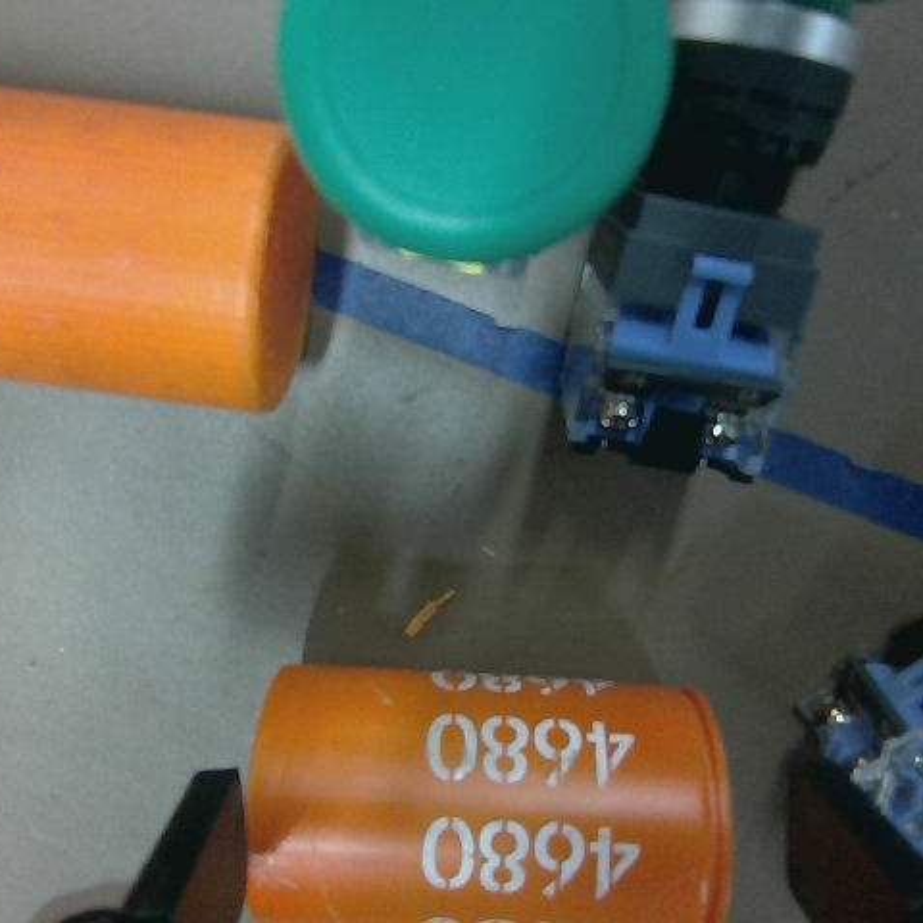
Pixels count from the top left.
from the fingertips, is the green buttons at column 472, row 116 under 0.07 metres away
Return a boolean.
false
